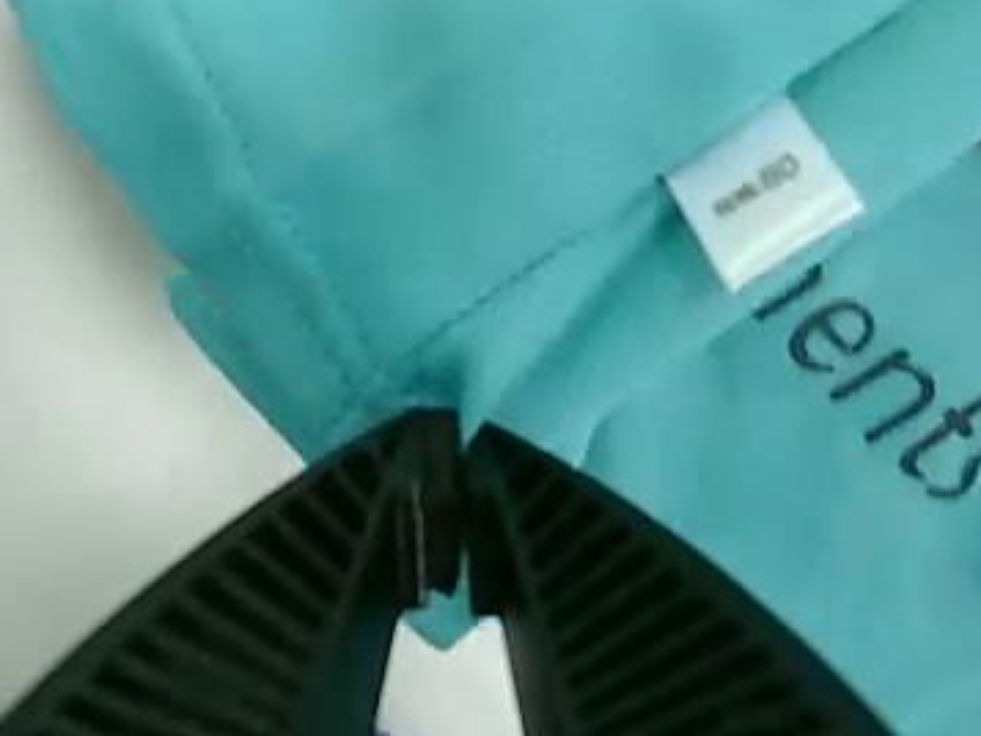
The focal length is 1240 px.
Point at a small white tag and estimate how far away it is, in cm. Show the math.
Position in the image: (757, 193)
Edge pixels: (695, 233), (826, 151)
Size in pixels = sqrt((826 - 695)^2 + (233 - 151)^2) = 155 px
Actual size ≈ 1.9 cm
Depth = focal length * actual size / size in pixels = 1240 * 1.9 / 155 = 15.2 cm
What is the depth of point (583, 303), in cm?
15.8
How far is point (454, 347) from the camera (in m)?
0.153
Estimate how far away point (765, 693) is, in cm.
9.0
